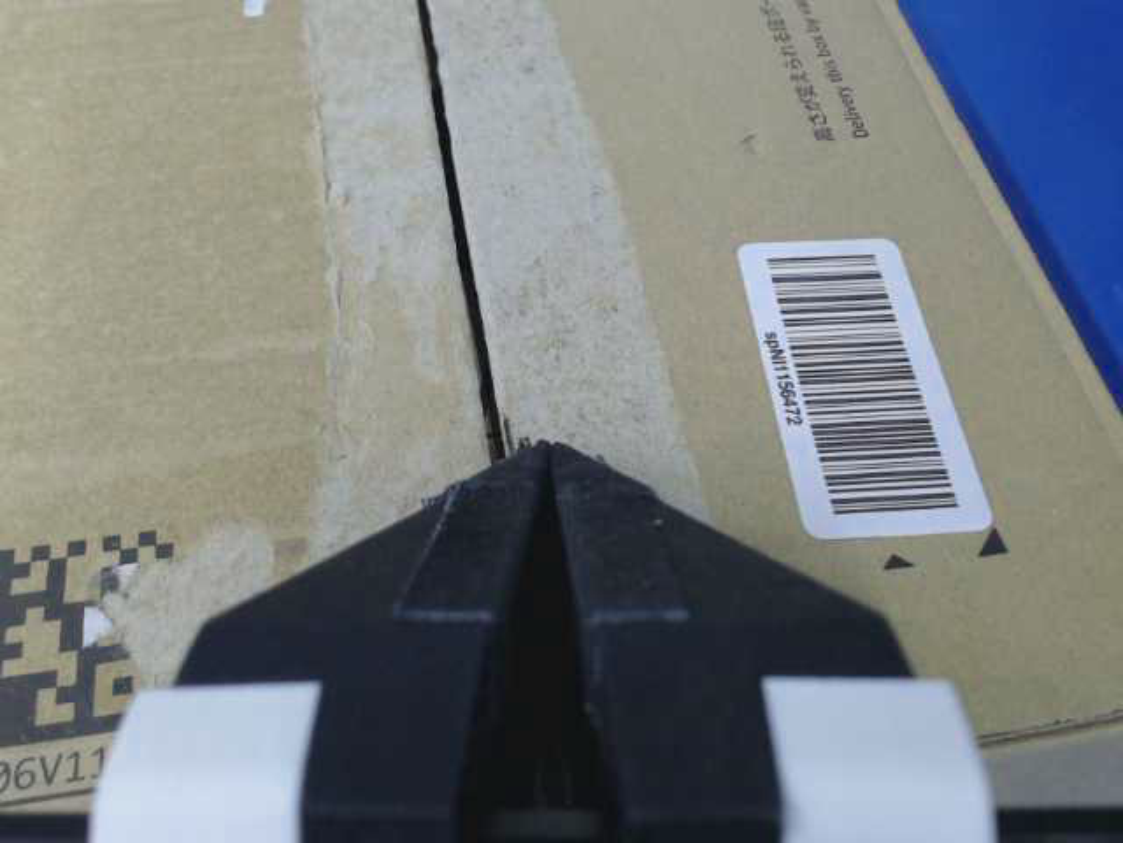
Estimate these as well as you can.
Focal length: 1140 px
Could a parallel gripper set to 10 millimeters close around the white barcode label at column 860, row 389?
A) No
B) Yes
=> A) No
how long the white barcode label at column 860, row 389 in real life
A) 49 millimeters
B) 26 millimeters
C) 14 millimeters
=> A) 49 millimeters
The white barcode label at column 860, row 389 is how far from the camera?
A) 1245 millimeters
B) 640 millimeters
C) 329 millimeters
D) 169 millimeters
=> D) 169 millimeters
